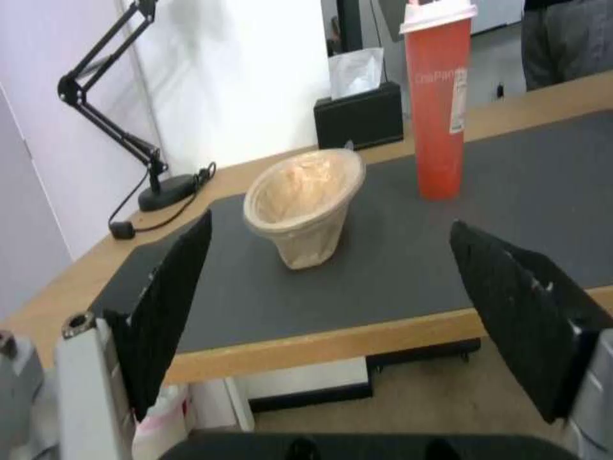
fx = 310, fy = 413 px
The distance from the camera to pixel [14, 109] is 0.913m.
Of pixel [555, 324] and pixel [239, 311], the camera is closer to pixel [555, 324].
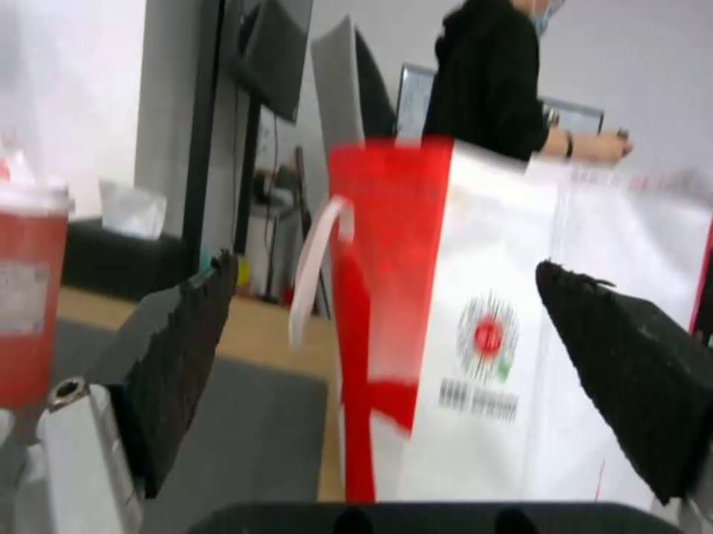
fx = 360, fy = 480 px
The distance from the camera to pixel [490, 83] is 0.876m.
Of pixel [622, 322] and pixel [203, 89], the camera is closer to pixel [622, 322].
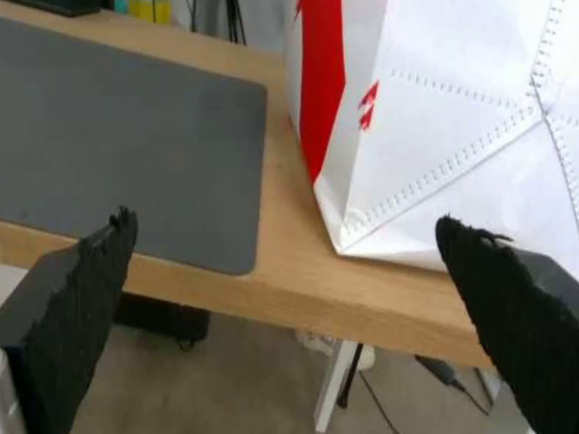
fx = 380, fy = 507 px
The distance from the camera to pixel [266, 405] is 1.159m.
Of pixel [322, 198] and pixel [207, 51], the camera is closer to pixel [322, 198].
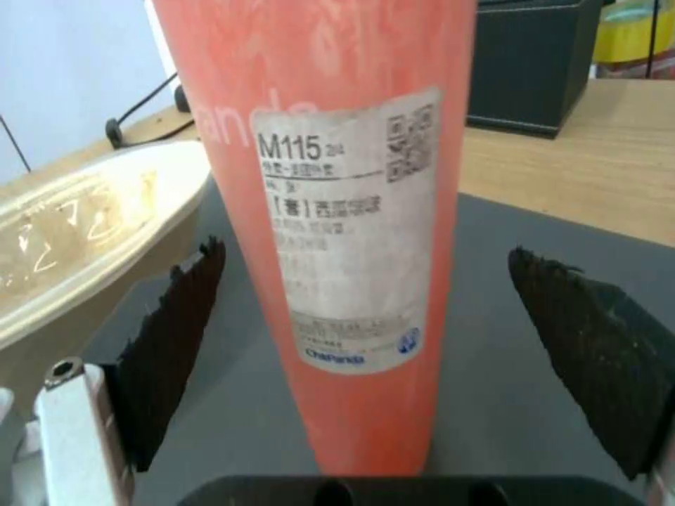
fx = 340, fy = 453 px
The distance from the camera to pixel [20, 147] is 0.816m.
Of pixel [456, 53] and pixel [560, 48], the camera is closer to pixel [456, 53].
